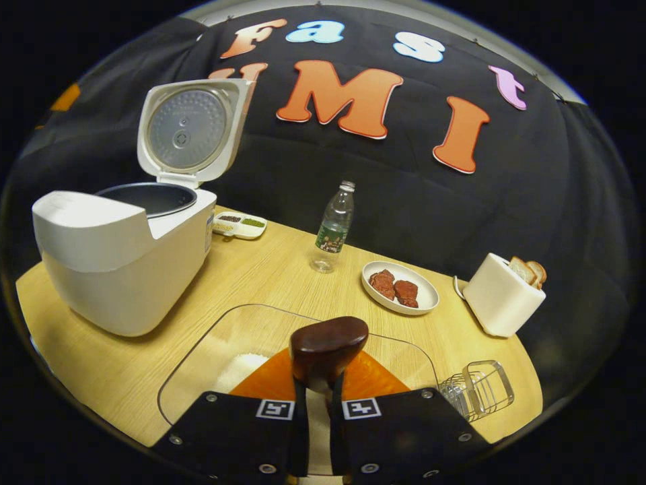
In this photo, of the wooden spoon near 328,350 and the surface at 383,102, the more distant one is the surface at 383,102.
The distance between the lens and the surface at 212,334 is 237 mm.
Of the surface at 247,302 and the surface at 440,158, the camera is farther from the surface at 440,158.
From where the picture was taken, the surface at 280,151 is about 643 mm away.
